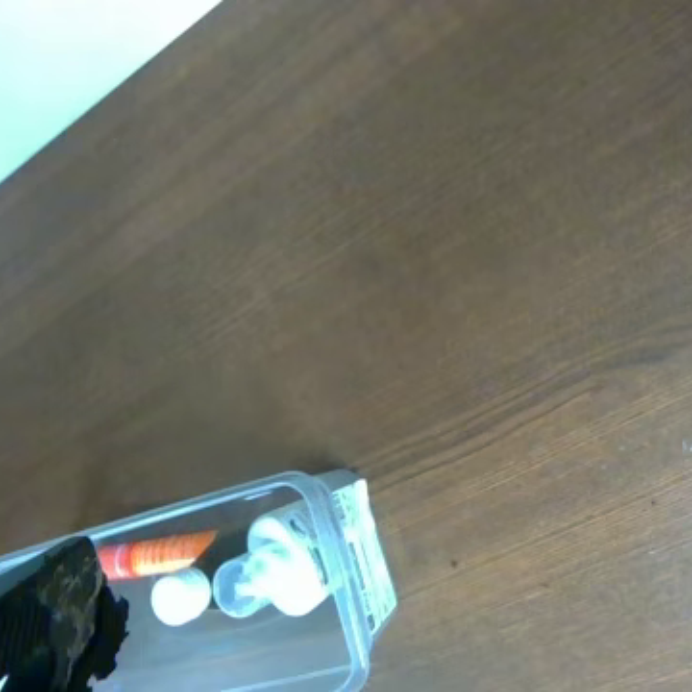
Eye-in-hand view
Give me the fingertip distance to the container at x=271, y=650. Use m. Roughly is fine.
0.44 m
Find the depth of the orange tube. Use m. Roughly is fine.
0.47 m
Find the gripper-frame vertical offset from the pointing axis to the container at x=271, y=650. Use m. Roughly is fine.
down: 0.34 m
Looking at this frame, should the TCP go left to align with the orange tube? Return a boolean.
true
